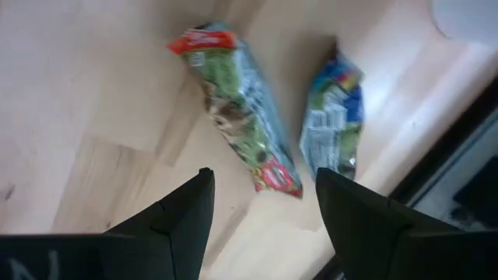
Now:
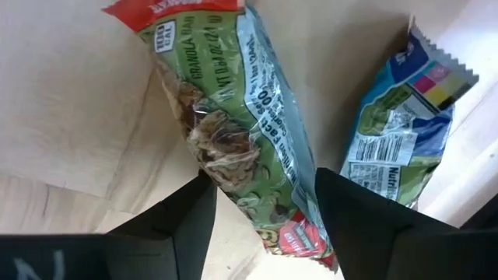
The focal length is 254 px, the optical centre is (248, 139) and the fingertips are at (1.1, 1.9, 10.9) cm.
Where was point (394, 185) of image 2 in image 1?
[337, 143]
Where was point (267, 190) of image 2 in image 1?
[254, 142]
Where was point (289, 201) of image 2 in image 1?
[267, 149]
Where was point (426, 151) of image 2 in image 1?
[353, 118]
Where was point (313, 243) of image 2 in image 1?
[285, 179]
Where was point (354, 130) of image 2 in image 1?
[309, 107]
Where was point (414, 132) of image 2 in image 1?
[345, 108]
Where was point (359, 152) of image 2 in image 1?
[312, 121]
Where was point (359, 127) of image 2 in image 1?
[311, 105]
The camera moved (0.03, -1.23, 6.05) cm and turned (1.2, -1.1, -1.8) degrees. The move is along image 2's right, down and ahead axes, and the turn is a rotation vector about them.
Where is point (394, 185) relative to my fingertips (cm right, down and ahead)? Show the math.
Match in image 1: (337, 143)
Lens distortion: small
Corrected for the turn = (337, 143) rotated by (-1.2, 1.1, 1.8) degrees = (342, 151)
Shift in x = 342 - 394 = -52 px
Pixels from centre = 342 - 248 = 94 px
Depth = (focal length × move right - pixels from centre × move ahead) / shift = (254 × 0.03 - 94 × 6.05) / (-52) = (7.62 - 568.7) / (-52) = -561.08 / (-52) = 10.8 cm
Right of the camera = (x - centre x) × depth / focal length = (394 - 248) × 10.8 / 254 = 6.2 cm
Down from the camera = (y - centre y) × depth / focal length = (185 - 139) × 10.8 / 254 = 2.0 cm
From the fingertips = (right, down, depth) - fingertips = (6.2, 2.0, 10.8) - (1.1, 1.9, 10.9) = (5.1, 0.1, -0.1) cm
Between the fingers? no
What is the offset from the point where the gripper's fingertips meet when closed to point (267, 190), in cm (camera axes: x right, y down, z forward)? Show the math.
Match in image 1: (254, 142)
Lens distortion: small
Corrected for the turn = (254, 142) rotated by (-1.2, 1.1, 1.8) degrees = (259, 148)
Shift in y = 148 - 190 = -42 px
Pixels from centre = 148 - 139 = 9 px
Depth = (focal length × move down - pixels from centre × move ahead) / shift = (254 × (-1.23) - 9 × 6.05) / (-42) = (-312.42 - 54.45) / (-42) = -366.87 / (-42) = 8.7 cm
Right of the camera = (x - centre x) × depth / focal length = (267 - 248) × 8.7 / 254 = 0.7 cm
Down from the camera = (y - centre y) × depth / focal length = (190 - 139) × 8.7 / 254 = 1.7 cm
From the fingertips = (right, down, depth) - fingertips = (0.7, 1.7, 8.7) - (1.1, 1.9, 10.9) = (-0.4, -0.2, -2.2) cm
Between the fingers? yes
